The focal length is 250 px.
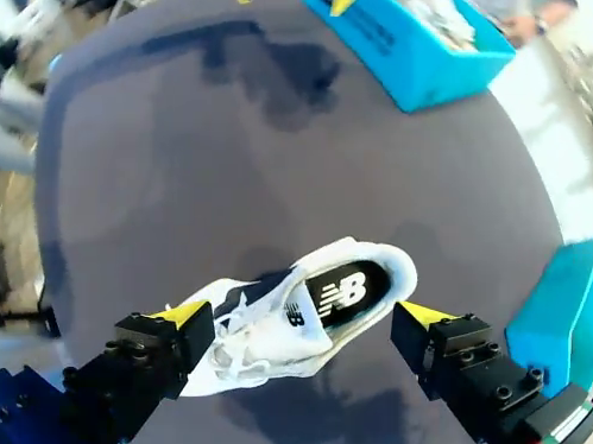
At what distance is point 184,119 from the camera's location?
0.308 metres

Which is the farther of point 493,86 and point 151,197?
point 493,86

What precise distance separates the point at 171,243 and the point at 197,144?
0.134 m

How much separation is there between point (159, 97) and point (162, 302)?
0.298 meters

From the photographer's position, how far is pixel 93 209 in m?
0.269

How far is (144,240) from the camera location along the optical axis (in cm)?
27.1

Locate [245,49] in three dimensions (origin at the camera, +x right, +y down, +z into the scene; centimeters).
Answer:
(-9.0, -29.3, 34.5)

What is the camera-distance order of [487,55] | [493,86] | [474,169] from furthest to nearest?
[493,86], [474,169], [487,55]

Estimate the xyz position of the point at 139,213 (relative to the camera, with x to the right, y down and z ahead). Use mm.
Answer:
(-202, -10, 276)

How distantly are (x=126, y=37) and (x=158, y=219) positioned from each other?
457 millimetres

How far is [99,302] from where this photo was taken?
24.6 centimetres

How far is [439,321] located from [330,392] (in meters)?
0.253

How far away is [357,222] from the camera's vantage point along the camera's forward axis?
0.301m

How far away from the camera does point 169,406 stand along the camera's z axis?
0.228m

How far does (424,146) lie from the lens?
13.24 inches

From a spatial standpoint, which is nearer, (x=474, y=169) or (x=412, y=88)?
(x=412, y=88)

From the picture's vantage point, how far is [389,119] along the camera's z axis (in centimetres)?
33.9

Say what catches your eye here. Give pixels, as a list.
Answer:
- shoe [265,331]
